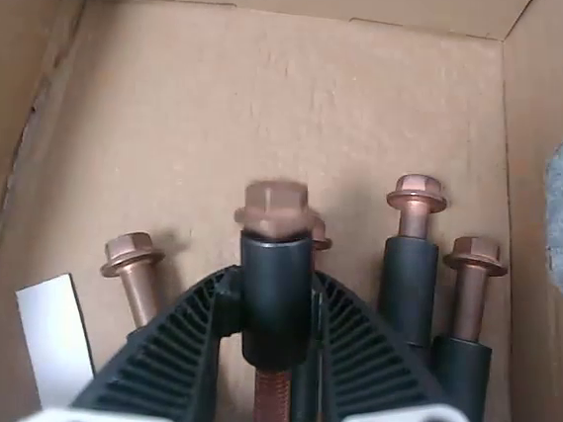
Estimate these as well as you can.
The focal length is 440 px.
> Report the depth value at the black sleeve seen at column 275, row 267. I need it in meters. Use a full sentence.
Seen from the camera, the black sleeve seen at column 275, row 267 lies at a depth of 0.110 m.
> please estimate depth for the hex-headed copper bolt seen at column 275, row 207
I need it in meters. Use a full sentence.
The depth of the hex-headed copper bolt seen at column 275, row 207 is 0.110 m.
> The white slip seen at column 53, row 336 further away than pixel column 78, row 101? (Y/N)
N
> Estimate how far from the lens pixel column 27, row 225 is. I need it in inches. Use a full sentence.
The z-distance from the camera to pixel column 27, row 225 is 6.6 in.
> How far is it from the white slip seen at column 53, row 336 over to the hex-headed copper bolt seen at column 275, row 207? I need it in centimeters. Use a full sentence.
The segment joining the white slip seen at column 53, row 336 and the hex-headed copper bolt seen at column 275, row 207 has a length of 9.9 cm.
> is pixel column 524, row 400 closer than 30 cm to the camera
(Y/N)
Y
